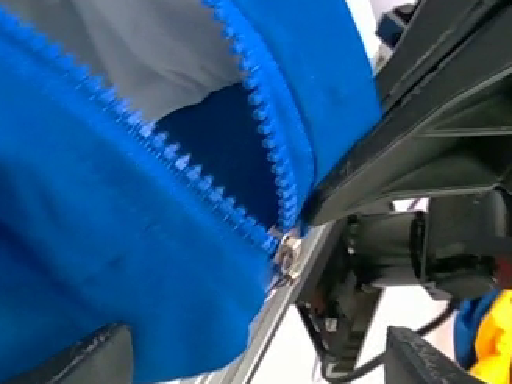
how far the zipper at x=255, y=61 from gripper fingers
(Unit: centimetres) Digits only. 6.4
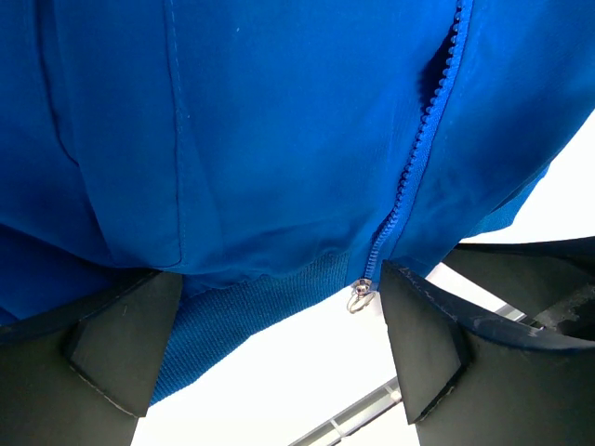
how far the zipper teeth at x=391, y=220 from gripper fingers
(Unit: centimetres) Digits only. 6.1
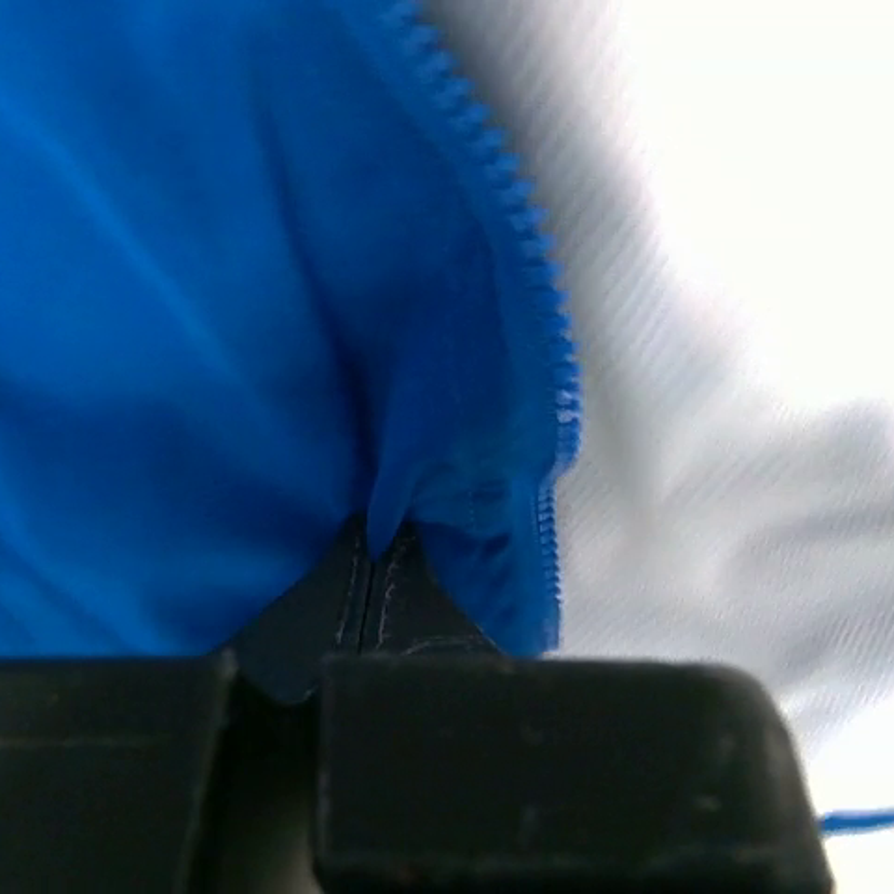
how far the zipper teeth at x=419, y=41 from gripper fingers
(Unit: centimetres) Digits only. 8.9
